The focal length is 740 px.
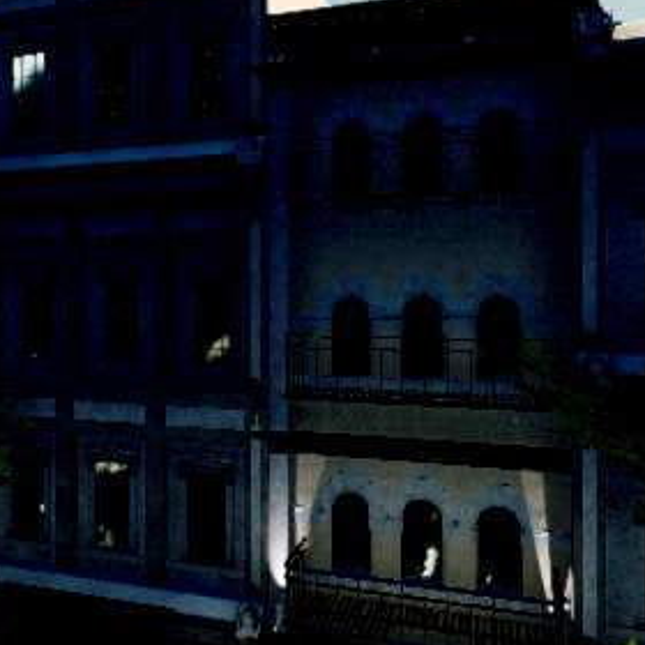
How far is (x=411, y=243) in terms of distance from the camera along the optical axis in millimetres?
10553

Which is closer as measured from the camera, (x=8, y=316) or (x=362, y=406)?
(x=362, y=406)

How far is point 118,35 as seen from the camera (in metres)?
11.2

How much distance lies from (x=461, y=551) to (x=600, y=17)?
6904 mm

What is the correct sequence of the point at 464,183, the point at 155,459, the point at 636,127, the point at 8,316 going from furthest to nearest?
the point at 8,316 > the point at 155,459 > the point at 464,183 > the point at 636,127

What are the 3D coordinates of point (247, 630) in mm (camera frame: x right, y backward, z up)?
(-1119, -10538, -4341)

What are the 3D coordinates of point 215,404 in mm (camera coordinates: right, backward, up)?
(-1653, -10973, -1211)

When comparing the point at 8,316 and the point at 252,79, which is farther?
the point at 8,316

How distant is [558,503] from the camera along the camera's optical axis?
1028 centimetres

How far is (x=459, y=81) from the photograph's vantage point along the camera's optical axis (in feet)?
34.0

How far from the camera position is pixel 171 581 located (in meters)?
11.4

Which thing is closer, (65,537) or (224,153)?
(224,153)

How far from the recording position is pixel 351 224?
1071 centimetres

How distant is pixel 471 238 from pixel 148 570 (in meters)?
6.86

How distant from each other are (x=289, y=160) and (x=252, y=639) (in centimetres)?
665

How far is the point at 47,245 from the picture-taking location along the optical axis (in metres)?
11.8

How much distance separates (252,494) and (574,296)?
5.13 meters

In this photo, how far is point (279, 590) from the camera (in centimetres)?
1090

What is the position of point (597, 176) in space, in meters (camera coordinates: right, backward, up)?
(3.29, -9.70, 1.82)

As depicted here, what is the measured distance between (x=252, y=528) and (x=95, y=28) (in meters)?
8.16

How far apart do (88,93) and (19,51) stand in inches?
61.8

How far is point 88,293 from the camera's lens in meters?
11.9

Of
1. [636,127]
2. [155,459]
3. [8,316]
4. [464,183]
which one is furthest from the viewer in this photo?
[8,316]
